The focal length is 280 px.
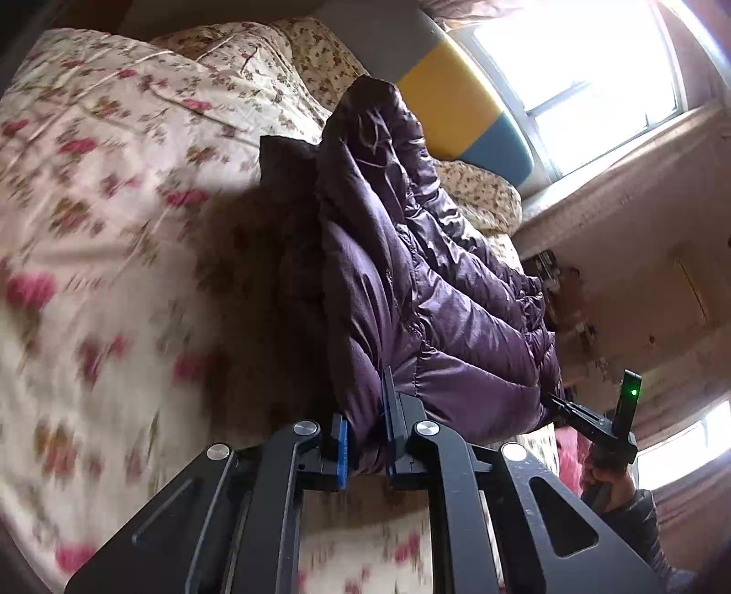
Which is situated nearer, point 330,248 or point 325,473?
point 325,473

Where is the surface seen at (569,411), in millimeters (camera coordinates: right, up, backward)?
(274, -140, -288)

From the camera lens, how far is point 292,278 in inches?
5.43

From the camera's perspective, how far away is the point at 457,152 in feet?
2.964

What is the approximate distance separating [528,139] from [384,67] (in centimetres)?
94.9

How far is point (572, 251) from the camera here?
1758 mm

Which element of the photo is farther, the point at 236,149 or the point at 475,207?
the point at 475,207

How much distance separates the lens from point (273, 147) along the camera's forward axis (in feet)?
0.524

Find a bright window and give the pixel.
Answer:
[594, 68]

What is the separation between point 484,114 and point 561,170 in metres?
0.837

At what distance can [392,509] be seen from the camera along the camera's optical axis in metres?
0.155

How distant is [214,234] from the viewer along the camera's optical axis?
0.485ft

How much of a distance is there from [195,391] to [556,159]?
1826 millimetres

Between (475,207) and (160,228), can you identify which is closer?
(160,228)

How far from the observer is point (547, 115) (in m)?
1.002

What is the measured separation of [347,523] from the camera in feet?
0.425

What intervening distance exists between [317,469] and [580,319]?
226.7cm

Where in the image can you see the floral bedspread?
(114,228)

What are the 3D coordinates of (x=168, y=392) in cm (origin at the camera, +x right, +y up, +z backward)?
(-8.7, -3.8, -9.8)
